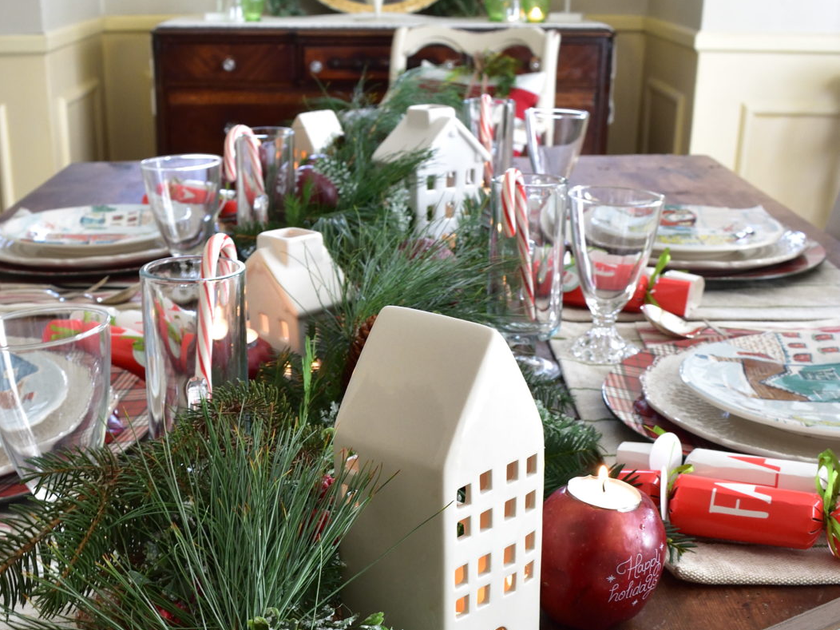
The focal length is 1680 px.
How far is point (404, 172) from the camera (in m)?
1.57
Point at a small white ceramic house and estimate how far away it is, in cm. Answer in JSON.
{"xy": [446, 490], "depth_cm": 94.9}
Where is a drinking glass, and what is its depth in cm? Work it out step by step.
Pixel: (544, 269)
Edges: (525, 370), (532, 175)
Apparent size = sqrt((532 - 525)**2 + (370 - 175)**2) = 195 px
True size ~ 16.1 cm
Depth = focal length * true size / apparent size = 1680 * 16.1 / 195 = 138.7 cm
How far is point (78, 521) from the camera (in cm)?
96.3
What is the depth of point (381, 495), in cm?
97.1
